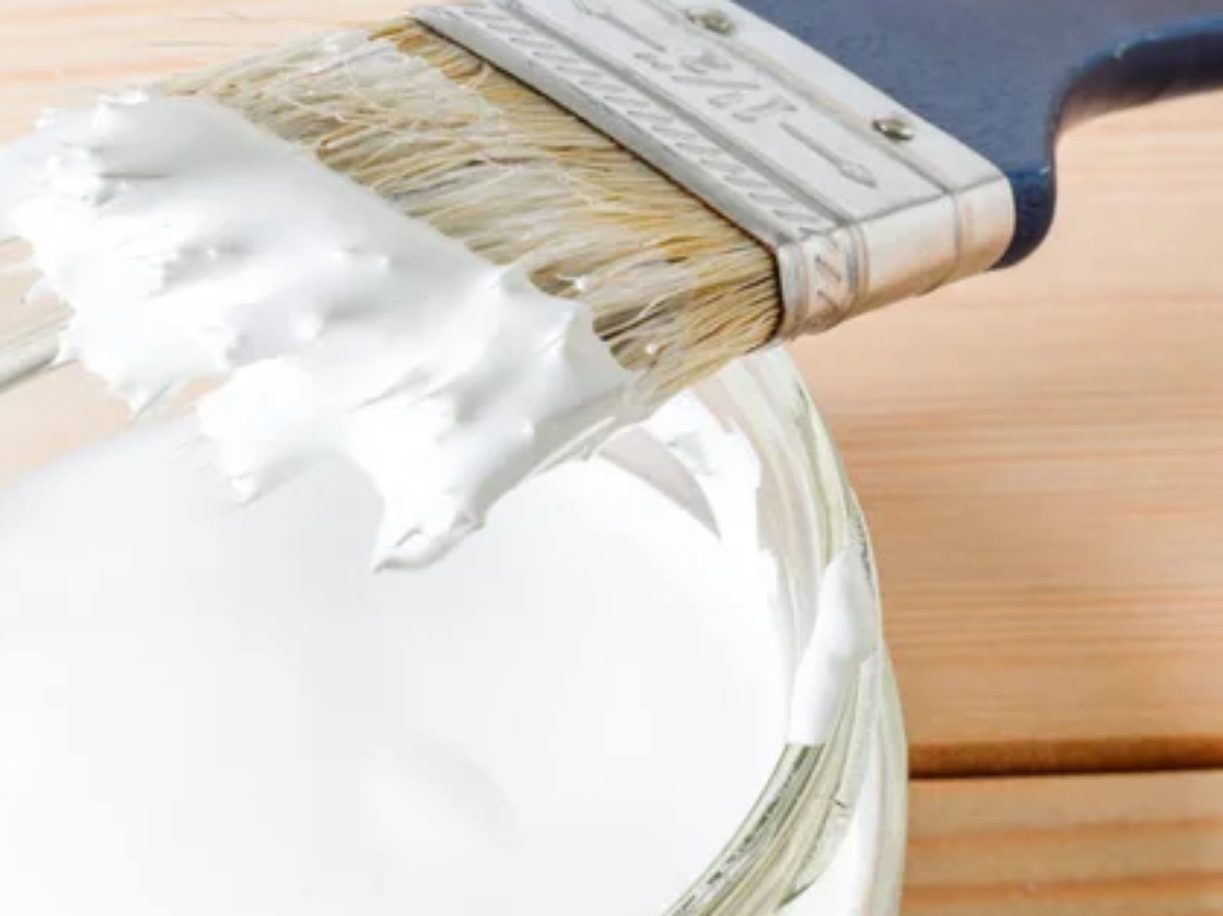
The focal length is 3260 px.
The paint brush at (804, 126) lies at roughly 27.8 centimeters from the camera.
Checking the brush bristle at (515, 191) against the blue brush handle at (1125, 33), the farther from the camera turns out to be the blue brush handle.
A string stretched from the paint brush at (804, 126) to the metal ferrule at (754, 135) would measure 0.5 centimeters.
